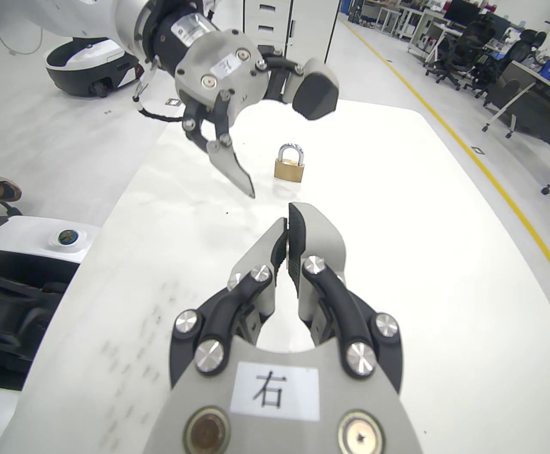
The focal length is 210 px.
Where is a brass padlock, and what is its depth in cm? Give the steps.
Position in the image: (287, 169)
Endpoints: (276, 159), (303, 164)
Span in the image = √((303 − 276)² + (164 − 159)²) = 27 px
True span ≈ 4.0 cm
Distance = focal length × true span ÷ span in the image = 210 × 4.0 ÷ 27 = 31.1 cm
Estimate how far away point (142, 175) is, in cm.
30.8
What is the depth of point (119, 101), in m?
1.748
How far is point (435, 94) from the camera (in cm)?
285.5
